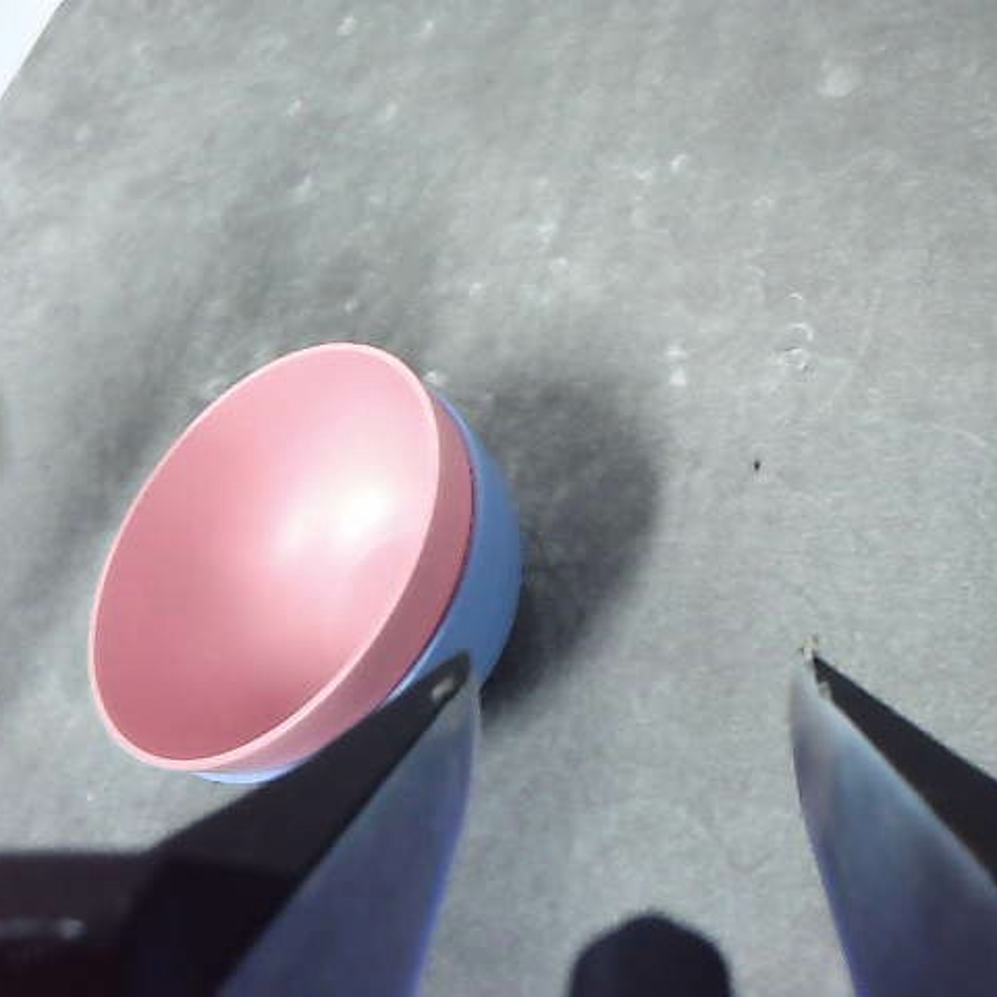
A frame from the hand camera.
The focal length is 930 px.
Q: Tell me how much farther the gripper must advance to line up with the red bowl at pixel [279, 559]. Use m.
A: 0.222 metres
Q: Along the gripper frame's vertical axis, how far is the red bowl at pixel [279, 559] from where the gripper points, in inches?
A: 3.4 inches down
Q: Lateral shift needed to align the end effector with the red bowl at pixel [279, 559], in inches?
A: 5.5 inches to the left
